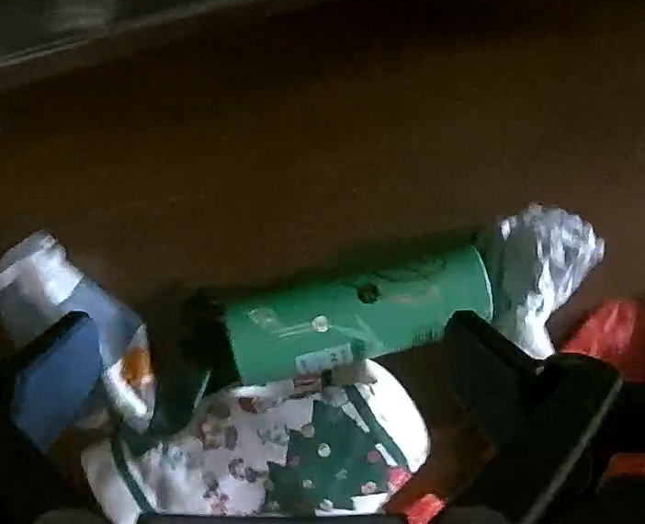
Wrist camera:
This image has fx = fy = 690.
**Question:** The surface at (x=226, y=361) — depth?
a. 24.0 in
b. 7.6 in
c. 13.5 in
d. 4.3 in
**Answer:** c

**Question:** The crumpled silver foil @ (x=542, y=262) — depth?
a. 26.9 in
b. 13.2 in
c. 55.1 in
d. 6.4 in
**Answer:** b

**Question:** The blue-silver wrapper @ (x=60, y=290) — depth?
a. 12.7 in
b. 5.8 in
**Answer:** a

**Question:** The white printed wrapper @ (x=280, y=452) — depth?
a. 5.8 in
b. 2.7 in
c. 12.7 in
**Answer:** c

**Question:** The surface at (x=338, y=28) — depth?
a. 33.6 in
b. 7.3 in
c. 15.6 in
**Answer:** c

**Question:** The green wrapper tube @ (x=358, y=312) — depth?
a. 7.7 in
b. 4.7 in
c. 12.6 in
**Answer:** c

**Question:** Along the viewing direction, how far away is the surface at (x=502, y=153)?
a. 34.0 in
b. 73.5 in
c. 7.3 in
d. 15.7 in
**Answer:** d

